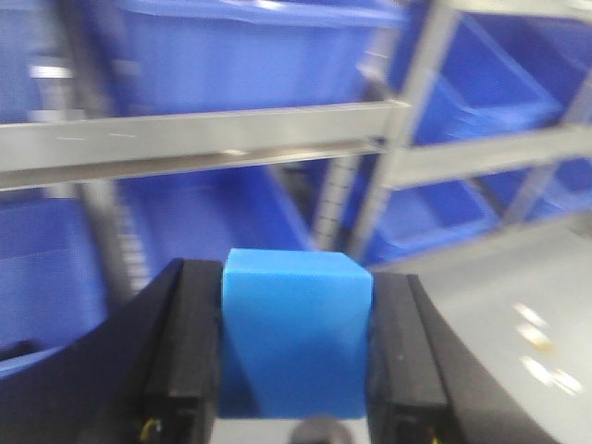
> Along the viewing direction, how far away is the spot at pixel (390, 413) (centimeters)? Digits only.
7.7
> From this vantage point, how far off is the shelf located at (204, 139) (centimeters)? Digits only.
59.0
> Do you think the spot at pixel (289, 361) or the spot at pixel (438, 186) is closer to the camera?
spot at pixel (289, 361)
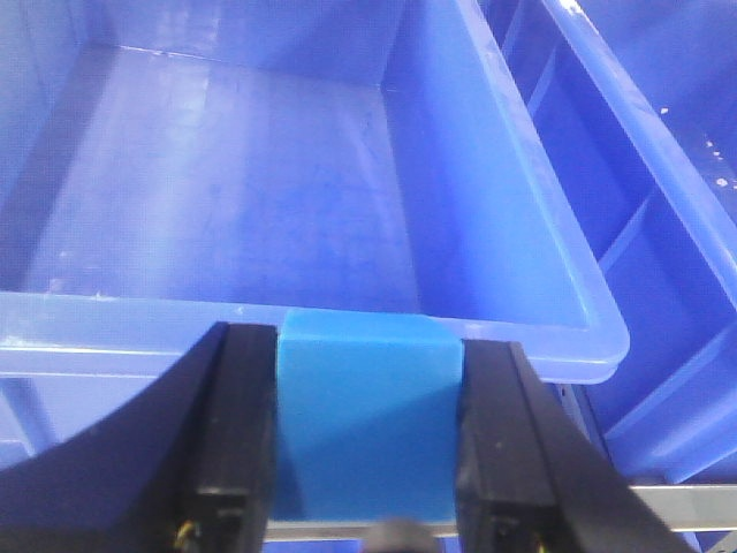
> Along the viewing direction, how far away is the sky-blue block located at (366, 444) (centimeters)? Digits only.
10.5
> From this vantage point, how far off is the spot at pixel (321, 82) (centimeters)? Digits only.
62.2
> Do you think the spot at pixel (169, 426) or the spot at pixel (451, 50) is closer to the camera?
spot at pixel (169, 426)
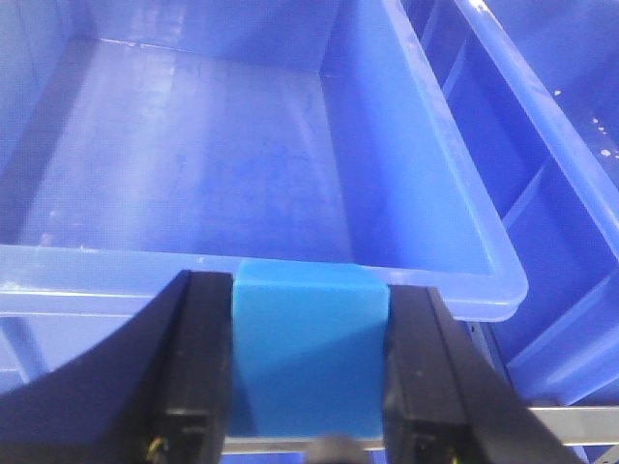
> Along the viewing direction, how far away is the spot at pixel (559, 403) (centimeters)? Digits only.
36.2
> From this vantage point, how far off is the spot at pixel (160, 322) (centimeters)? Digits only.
8.6
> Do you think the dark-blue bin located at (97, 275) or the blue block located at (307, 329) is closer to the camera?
blue block
